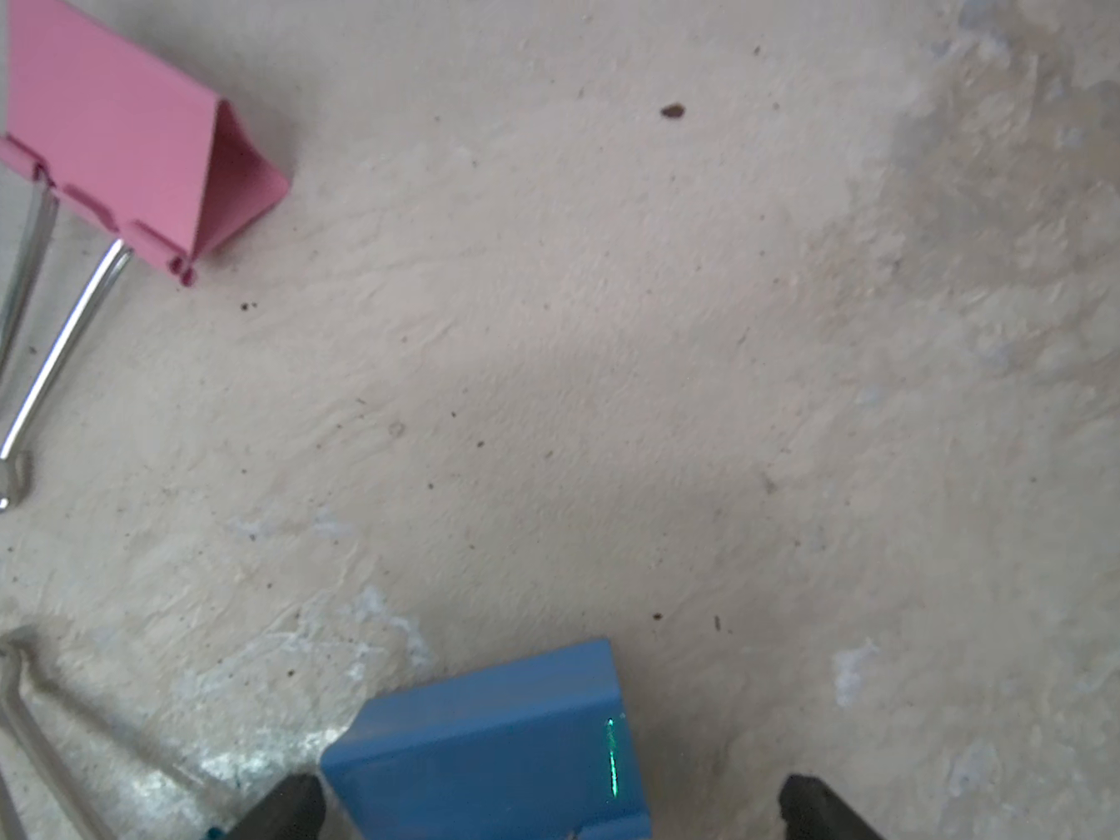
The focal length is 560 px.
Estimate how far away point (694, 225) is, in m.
0.121
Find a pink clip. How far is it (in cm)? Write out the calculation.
Position in the image: (135, 140)
Edge pixels: (71, 207), (169, 64)
Span in pixels = √((169 − 71)² + (207 − 64)²) = 173 px
Actual span ≈ 3.5 cm
Distance = focal length × actual span / span in pixels = 560 × 3.5 / 173 = 11.3 cm
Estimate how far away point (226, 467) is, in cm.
12.3
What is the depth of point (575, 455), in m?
0.119
